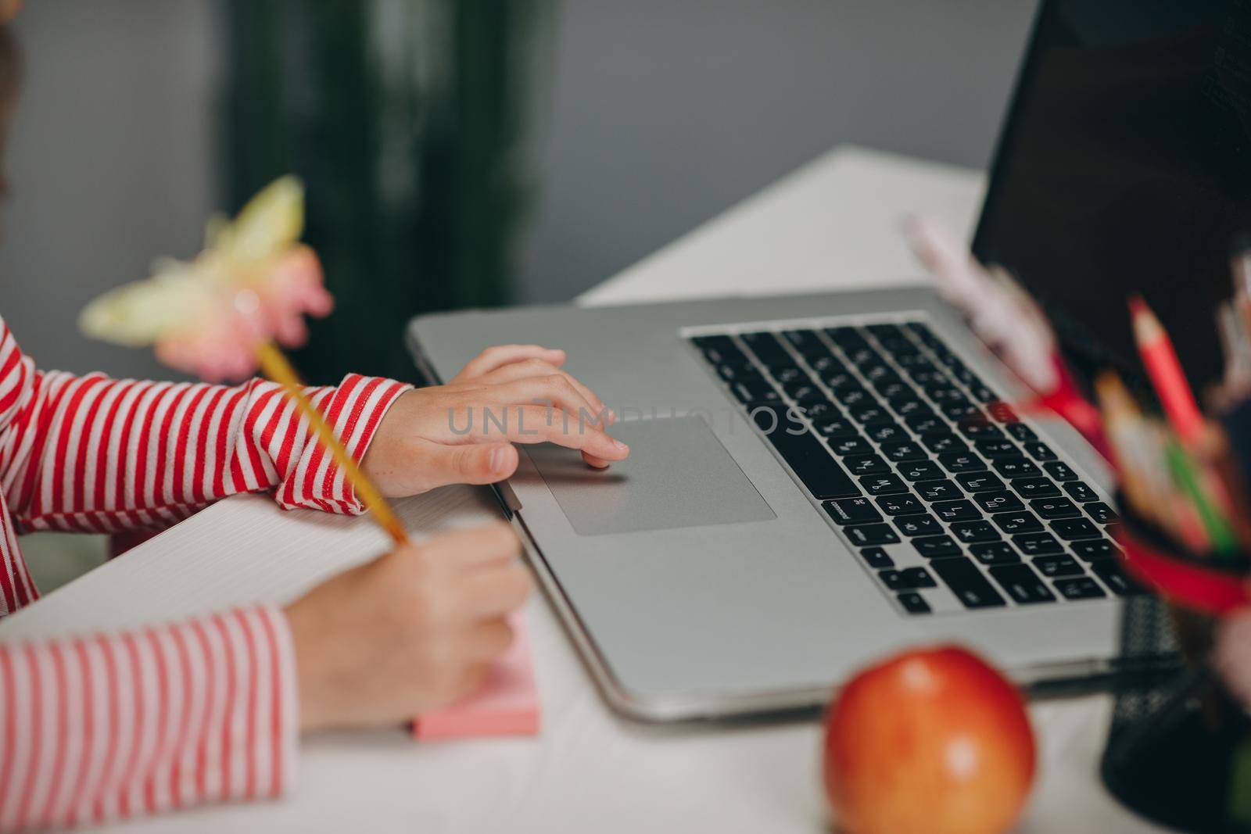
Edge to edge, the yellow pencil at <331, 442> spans 0.007 meters.
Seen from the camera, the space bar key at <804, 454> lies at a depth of 0.936 meters.
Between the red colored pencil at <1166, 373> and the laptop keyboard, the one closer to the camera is the red colored pencil.
